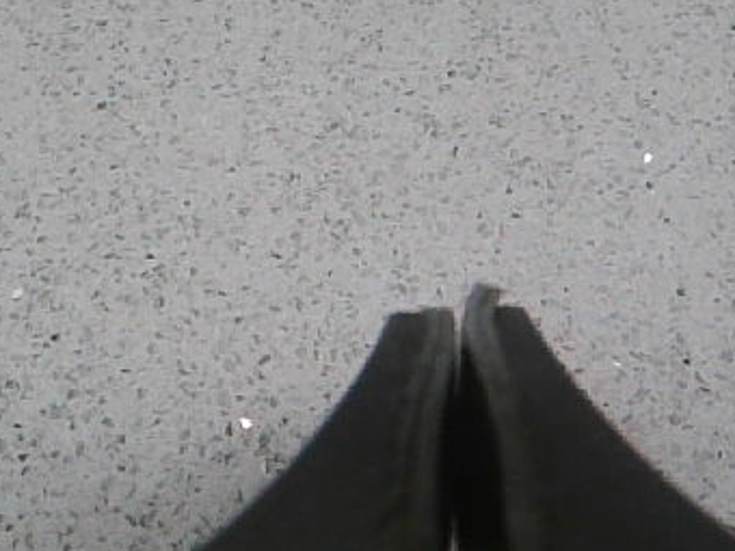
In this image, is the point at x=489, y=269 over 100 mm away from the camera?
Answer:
Yes.
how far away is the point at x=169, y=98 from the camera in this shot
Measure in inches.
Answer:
12.4 in.
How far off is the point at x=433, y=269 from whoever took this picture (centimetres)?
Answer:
29.2 cm.
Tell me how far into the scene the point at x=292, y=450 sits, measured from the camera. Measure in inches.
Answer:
10.8 in.
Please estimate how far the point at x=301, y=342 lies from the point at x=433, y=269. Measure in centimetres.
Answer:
4.0 cm.
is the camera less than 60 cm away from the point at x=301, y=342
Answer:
Yes.
